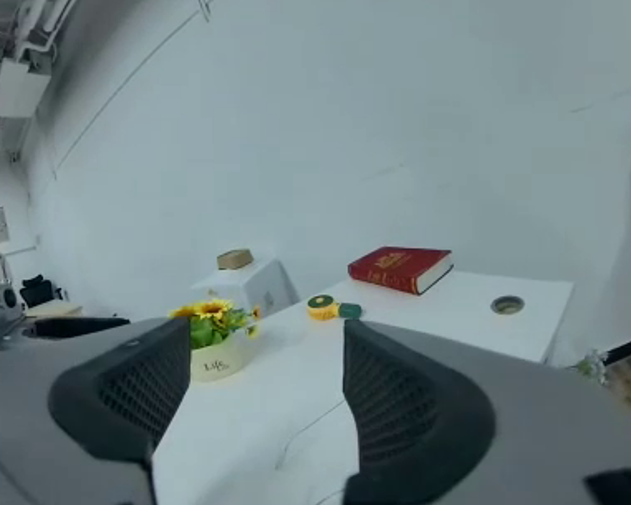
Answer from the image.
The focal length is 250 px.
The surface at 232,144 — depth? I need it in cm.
The camera is 103.3 cm from the surface at 232,144.

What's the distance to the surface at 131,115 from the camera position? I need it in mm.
About 1179 mm from the camera.

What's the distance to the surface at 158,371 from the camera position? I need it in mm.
Looks like 71 mm.

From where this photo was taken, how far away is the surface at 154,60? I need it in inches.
The surface at 154,60 sits about 39.2 in away.

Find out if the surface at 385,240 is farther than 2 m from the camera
No.

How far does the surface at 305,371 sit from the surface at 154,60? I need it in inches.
It comes to 67.4 in.

